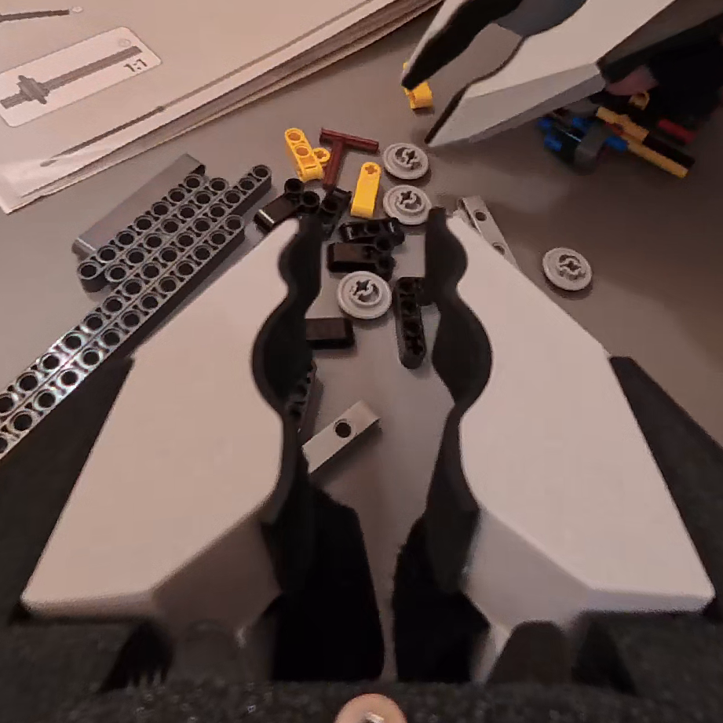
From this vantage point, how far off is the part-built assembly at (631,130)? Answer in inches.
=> Estimated at 10.4 in.
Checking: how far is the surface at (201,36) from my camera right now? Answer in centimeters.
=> The surface at (201,36) sits about 25.3 cm away.
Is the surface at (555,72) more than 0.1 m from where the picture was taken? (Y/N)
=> Y.
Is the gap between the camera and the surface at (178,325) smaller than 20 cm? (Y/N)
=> Y.
